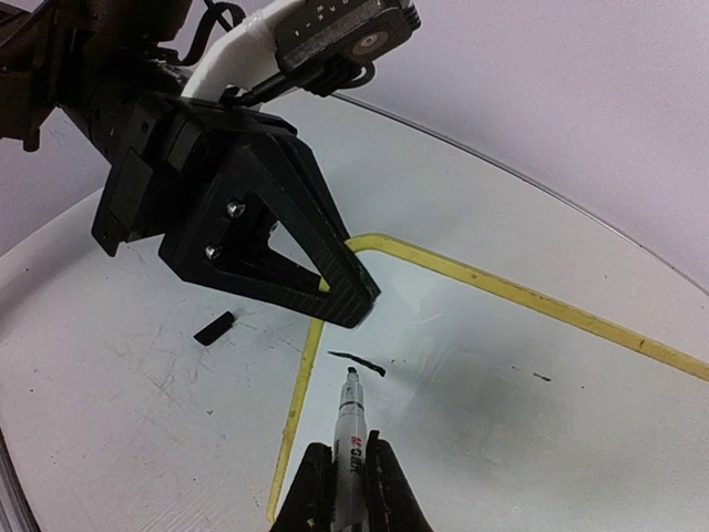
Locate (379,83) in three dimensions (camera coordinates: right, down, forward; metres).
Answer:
(0.062, -0.343, 0.657)

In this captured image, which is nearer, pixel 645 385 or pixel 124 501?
pixel 645 385

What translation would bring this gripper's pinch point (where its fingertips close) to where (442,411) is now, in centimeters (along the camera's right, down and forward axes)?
(3.7, 0.8, 5.2)

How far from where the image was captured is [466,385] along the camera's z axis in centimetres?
14.0

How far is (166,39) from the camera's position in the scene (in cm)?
14.9

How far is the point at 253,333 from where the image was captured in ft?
1.13

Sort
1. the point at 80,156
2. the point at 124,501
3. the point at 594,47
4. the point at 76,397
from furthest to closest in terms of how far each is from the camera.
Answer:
1. the point at 80,156
2. the point at 594,47
3. the point at 76,397
4. the point at 124,501

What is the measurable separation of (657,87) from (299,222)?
1.599 feet

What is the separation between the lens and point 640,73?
0.33 m

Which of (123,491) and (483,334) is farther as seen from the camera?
(123,491)

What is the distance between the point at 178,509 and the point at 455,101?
64.3cm

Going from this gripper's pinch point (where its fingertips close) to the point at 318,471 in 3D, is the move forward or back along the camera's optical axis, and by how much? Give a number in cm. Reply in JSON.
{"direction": "back", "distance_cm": 1.8}

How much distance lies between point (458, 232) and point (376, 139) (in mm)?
231

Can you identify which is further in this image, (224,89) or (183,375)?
(183,375)

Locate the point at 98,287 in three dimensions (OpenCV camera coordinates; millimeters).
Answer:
(-288, 24, 380)

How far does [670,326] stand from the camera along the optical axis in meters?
0.34

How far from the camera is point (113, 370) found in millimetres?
311

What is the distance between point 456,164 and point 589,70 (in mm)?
239

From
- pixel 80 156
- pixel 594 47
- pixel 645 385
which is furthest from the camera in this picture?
pixel 80 156

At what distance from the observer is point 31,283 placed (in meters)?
0.38

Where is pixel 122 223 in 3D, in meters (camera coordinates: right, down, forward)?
(-0.082, -0.016, 0.123)

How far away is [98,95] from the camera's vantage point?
143mm

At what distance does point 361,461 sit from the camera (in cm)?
9.0

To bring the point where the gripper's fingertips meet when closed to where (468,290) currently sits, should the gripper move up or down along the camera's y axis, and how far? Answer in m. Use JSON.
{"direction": "up", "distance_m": 0.042}

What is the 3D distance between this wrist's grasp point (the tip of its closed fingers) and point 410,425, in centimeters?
6.6

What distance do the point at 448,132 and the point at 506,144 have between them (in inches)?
4.38

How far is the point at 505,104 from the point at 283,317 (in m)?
0.45
